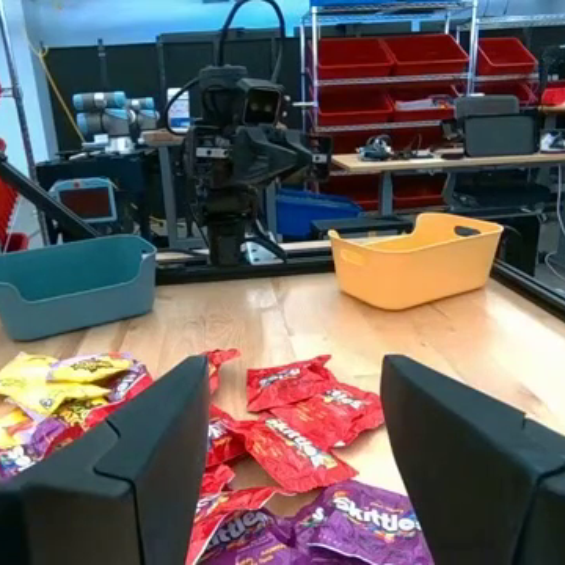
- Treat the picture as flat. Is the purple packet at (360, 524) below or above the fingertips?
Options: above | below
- below
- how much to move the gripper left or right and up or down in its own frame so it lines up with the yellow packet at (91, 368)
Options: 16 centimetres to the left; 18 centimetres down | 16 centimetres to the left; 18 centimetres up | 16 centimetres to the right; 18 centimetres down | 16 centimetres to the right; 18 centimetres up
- 16 centimetres to the left; 18 centimetres down
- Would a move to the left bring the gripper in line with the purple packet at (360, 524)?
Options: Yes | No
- No
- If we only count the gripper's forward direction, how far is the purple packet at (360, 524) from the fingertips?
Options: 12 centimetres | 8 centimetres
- 12 centimetres
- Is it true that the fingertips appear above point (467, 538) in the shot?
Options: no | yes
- yes
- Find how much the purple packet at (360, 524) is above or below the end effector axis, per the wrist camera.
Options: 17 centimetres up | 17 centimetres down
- 17 centimetres down
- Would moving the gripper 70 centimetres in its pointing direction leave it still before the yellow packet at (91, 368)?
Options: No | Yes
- No
